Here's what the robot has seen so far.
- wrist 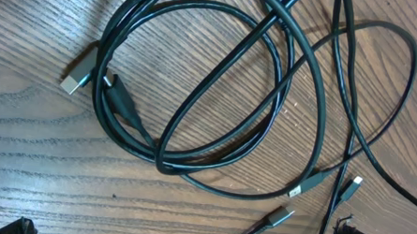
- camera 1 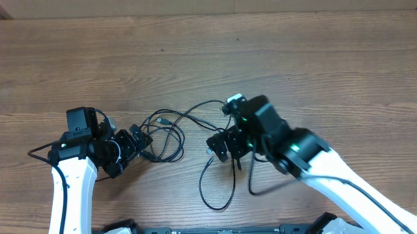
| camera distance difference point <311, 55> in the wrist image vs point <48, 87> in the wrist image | 2.8 inches. |
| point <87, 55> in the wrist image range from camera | 6.3 inches. |
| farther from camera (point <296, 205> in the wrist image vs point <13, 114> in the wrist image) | Point <296, 205> in the wrist image. |
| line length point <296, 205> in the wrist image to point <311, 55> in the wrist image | 6.1 inches. |
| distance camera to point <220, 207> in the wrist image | 10.0 inches. |
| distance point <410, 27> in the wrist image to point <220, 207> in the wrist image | 9.3 inches. |
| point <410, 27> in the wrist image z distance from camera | 11.4 inches. |
